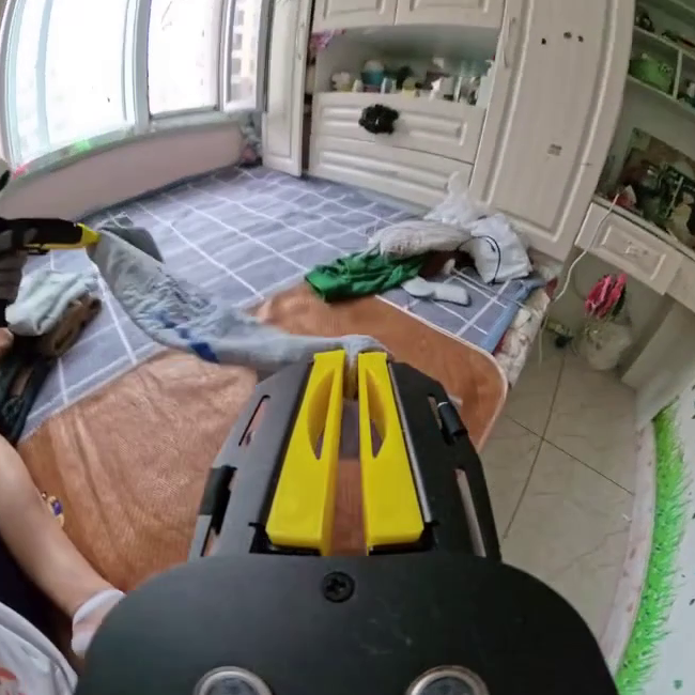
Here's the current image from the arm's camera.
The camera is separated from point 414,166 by 5 ft.
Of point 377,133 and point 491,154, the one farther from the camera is point 377,133.
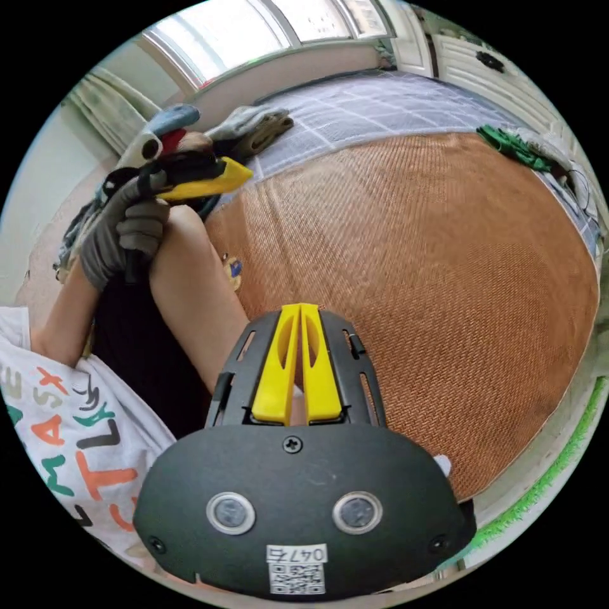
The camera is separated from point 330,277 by 1 ft.
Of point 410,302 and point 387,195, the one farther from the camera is point 387,195.
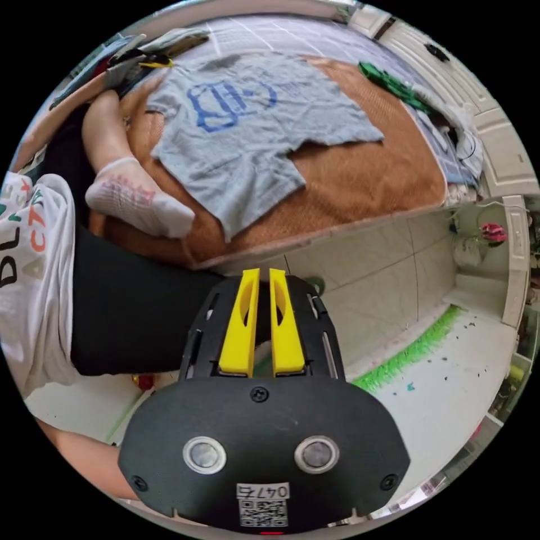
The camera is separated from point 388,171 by 1 ft.
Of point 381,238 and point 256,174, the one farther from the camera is point 381,238.
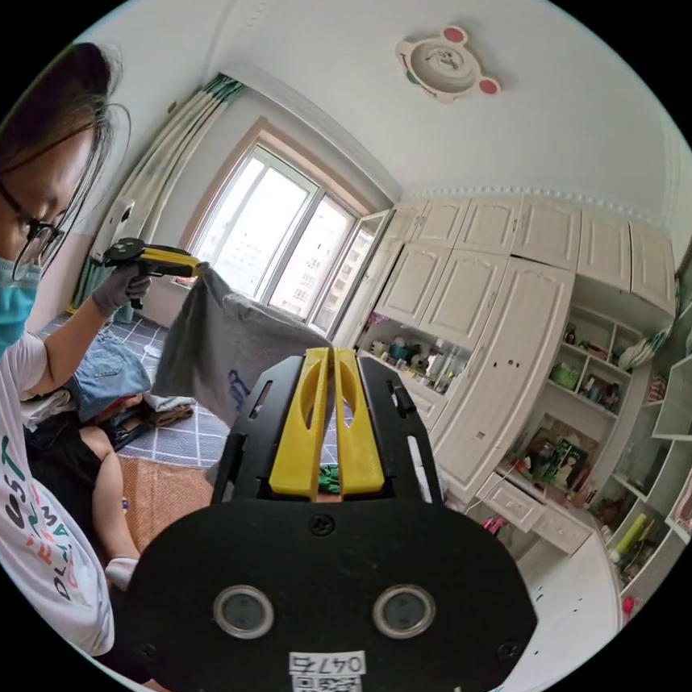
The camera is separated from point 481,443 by 5 ft.
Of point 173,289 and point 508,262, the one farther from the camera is point 173,289.
